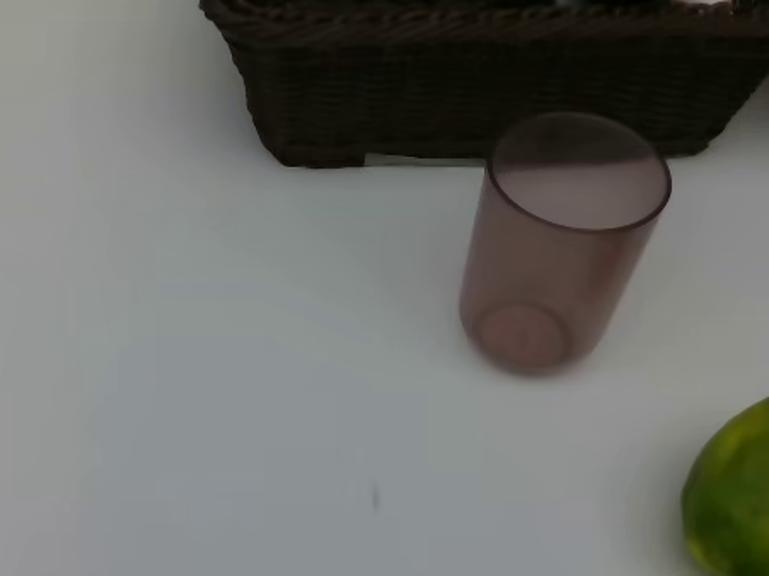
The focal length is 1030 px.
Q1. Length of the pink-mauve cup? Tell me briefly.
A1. 4.2 in, roughly.

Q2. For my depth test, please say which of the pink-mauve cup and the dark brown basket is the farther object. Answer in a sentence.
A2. The dark brown basket is farther.

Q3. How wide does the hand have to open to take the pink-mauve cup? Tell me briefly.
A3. 2.5 in wide.

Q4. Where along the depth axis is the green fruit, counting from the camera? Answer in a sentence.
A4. I'd estimate 13.6 in.

